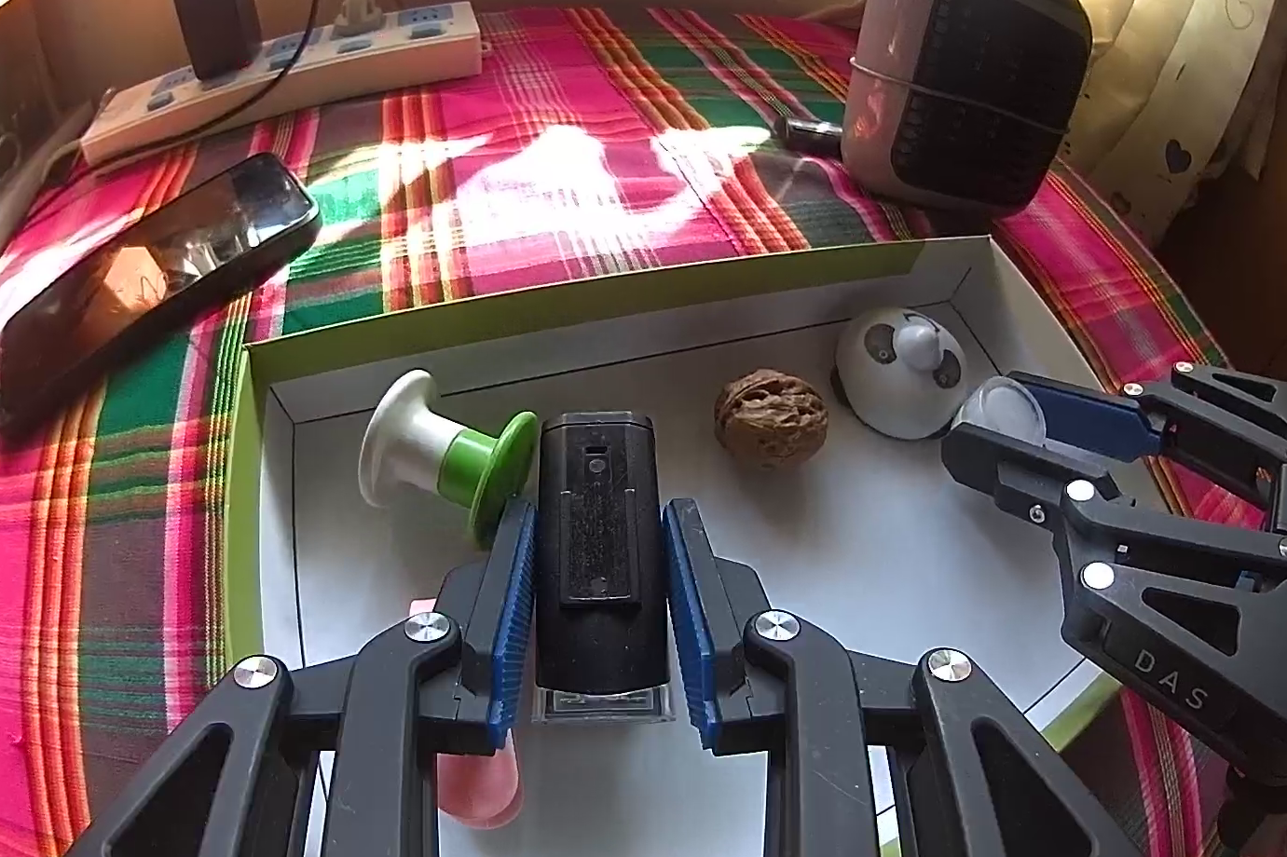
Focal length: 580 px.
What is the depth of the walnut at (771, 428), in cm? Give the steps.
Real span ≈ 2.4 cm
Edges: (771, 369), (771, 468)
Span in the image = 468 - 369 = 99 px
Depth = focal length × real span / span in the image = 580 × 2.4 / 99 = 14.1 cm
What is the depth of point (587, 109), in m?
0.263
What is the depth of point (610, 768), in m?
0.102
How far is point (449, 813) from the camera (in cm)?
8.6
